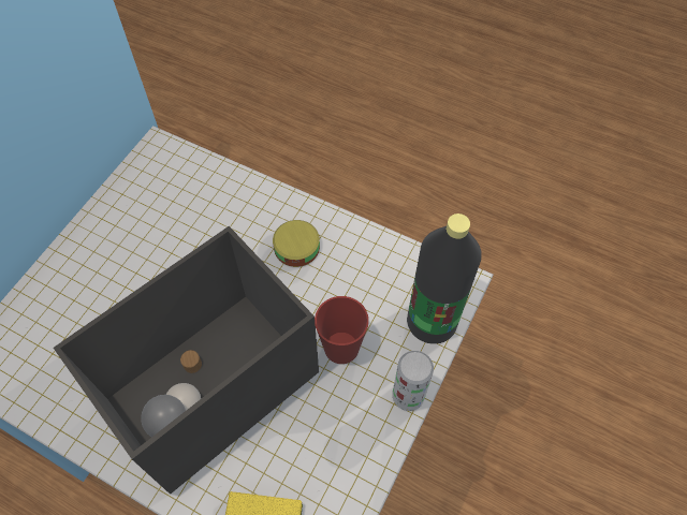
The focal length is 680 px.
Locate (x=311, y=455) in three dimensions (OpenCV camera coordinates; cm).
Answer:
(-5.0, 31.2, 106.5)

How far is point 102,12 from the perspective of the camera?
1132mm

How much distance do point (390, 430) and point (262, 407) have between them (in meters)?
0.208

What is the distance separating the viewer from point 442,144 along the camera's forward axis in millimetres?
2373

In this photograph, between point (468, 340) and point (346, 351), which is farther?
point (468, 340)

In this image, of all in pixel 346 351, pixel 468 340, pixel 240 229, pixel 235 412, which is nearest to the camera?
pixel 235 412

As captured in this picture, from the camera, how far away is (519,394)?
1.921 metres

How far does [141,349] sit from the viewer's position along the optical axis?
42.22 inches

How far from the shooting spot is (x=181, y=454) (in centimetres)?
95.3

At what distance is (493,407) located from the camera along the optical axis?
190.2 centimetres

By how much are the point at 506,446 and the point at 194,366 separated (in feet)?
3.477

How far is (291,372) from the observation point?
3.410 feet

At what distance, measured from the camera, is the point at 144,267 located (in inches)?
48.59

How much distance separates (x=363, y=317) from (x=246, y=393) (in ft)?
0.753

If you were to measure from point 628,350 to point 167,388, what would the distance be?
1.419 meters

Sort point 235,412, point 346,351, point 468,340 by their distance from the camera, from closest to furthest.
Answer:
point 235,412 → point 346,351 → point 468,340

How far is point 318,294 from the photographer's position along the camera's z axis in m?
1.208

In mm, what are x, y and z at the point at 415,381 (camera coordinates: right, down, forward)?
(105, 180, 988)

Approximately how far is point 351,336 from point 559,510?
96.4 cm

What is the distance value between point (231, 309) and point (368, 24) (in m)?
1.824

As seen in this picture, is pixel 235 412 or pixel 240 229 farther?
pixel 240 229

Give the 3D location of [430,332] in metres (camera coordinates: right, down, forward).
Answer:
(0.144, 0.123, 1.120)

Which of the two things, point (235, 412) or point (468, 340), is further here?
point (468, 340)
